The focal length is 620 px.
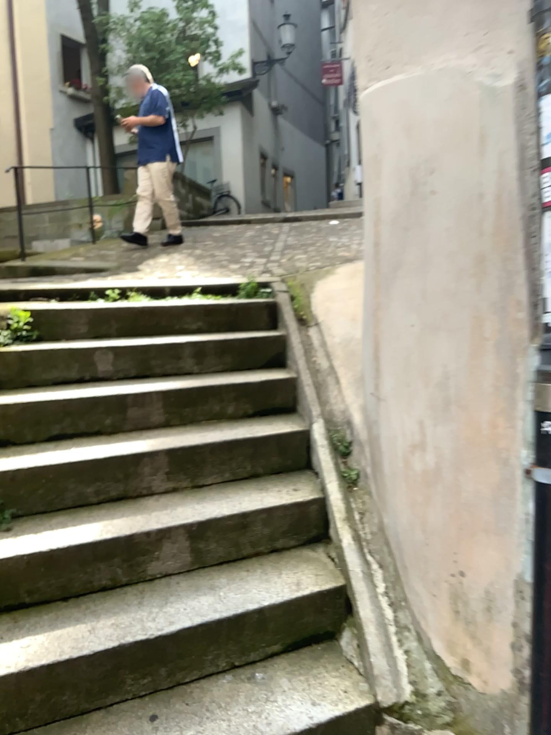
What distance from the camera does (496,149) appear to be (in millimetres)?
1620

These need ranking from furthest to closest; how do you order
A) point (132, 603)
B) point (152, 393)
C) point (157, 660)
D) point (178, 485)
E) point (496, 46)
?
1. point (152, 393)
2. point (178, 485)
3. point (132, 603)
4. point (157, 660)
5. point (496, 46)

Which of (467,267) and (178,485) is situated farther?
(178,485)

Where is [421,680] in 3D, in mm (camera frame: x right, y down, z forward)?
(419, 912, 1755)

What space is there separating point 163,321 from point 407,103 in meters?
1.96

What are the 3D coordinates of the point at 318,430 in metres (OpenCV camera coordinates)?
(0.19, 0.30, 2.60)

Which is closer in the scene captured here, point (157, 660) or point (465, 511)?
point (465, 511)

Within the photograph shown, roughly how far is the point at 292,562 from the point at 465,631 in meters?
0.68

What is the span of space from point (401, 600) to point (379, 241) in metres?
1.14

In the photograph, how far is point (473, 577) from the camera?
1653 mm

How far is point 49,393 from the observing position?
2.63 m

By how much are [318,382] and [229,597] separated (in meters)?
1.23

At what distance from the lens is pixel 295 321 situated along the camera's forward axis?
3.48m

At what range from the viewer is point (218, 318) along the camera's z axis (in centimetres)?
351

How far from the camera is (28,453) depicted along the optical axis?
2.35 metres

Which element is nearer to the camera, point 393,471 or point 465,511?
point 465,511

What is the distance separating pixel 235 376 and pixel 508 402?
160cm

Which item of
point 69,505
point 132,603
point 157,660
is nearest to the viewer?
point 157,660

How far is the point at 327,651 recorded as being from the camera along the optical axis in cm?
195

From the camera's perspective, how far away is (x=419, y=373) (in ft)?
5.84

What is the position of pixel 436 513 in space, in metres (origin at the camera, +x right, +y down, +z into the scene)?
(0.46, 0.43, 1.74)

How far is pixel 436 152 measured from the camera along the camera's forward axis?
1736 mm

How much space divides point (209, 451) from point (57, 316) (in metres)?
1.31
